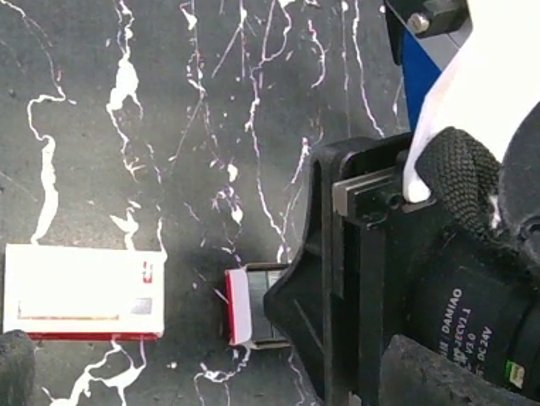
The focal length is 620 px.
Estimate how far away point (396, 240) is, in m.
0.179
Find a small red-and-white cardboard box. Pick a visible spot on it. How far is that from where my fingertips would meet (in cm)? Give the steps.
Where the fingertips would meet: pixel (205, 348), depth ~ 14.9 cm
Small red-and-white cardboard box: pixel (82, 291), depth ~ 26.4 cm
Forward = object depth - fingertip depth = 26.4 - 14.9 = 11.5 cm
Right of the fingertips ~ -5.5 cm
Down from the fingertips ~ -1.1 cm
Distance = sqrt(forward**2 + right**2 + down**2) = sqrt(11.5**2 + (-5.5)**2 + (-1.1)**2) = 12.8 cm
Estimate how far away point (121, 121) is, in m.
0.297
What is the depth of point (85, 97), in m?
0.293
